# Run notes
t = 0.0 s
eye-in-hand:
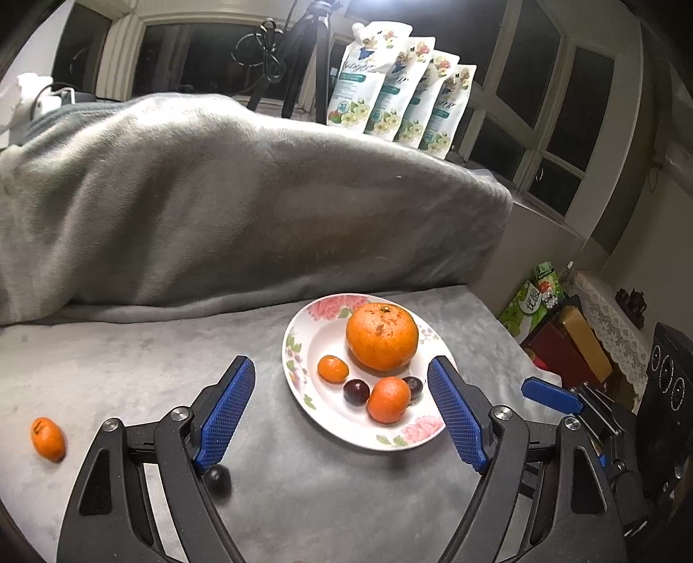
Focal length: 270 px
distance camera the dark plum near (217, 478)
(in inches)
5.6 inches

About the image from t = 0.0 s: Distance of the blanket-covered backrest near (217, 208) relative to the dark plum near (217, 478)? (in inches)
8.4 inches

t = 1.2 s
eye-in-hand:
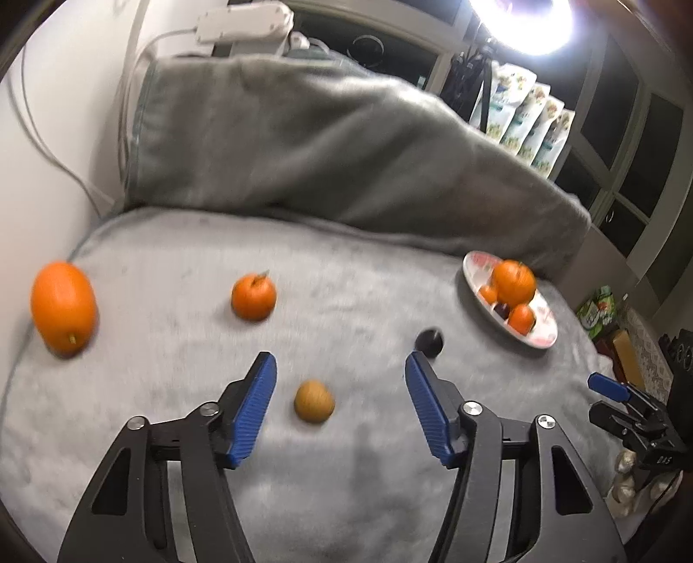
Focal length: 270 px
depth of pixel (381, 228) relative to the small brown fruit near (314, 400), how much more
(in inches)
8.1 inches

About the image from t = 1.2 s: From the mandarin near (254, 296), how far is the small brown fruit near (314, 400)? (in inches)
3.6 inches

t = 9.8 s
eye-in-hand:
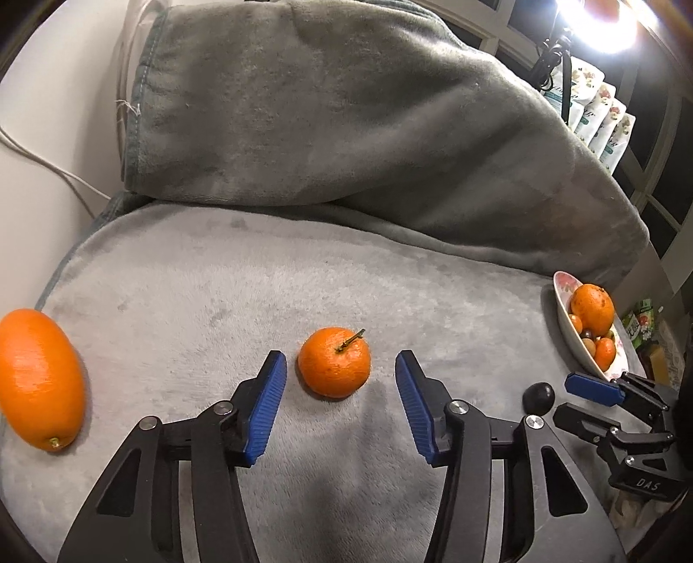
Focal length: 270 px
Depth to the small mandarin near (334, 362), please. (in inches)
4.8 inches

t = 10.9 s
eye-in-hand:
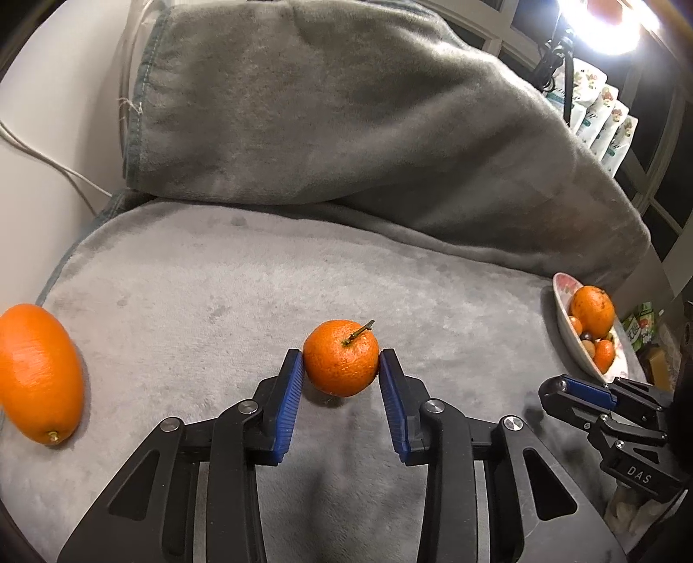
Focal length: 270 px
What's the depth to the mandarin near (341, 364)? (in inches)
4.3 inches

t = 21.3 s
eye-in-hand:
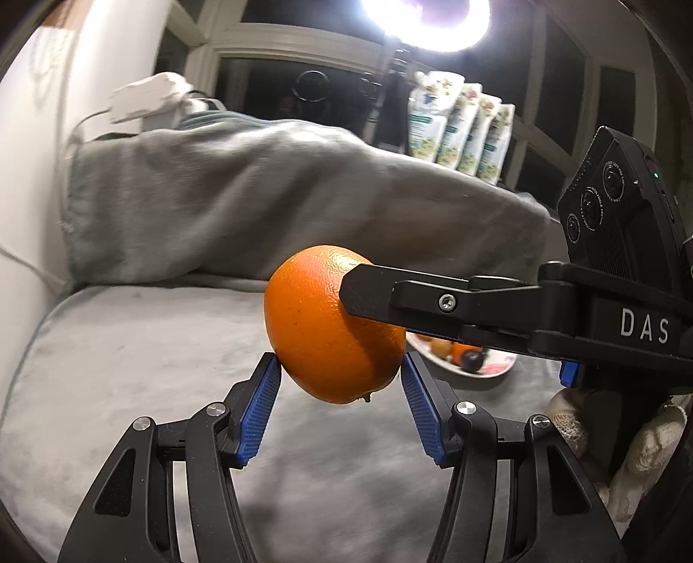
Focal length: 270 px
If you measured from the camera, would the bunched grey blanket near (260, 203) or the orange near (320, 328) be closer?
the orange

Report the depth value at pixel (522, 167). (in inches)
46.8 inches

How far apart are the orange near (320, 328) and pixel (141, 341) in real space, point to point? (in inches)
9.4 inches

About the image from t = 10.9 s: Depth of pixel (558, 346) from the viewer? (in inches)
8.3 inches

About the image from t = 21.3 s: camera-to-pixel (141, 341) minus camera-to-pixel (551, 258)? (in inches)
-11.1 inches

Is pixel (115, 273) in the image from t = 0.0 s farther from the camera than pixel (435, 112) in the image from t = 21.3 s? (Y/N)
N

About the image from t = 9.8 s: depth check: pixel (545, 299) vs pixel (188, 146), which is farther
pixel (545, 299)

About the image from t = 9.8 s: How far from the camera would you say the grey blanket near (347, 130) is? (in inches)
6.9 inches

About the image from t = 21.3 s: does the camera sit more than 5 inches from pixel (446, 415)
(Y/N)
N

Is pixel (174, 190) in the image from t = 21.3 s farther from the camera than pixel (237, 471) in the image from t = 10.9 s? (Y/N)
Y

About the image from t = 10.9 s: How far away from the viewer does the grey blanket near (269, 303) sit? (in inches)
6.4 inches

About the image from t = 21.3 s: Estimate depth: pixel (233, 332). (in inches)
10.4 inches

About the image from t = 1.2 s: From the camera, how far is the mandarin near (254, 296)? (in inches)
7.7 inches

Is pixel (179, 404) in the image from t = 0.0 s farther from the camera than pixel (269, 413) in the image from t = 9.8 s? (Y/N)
Y

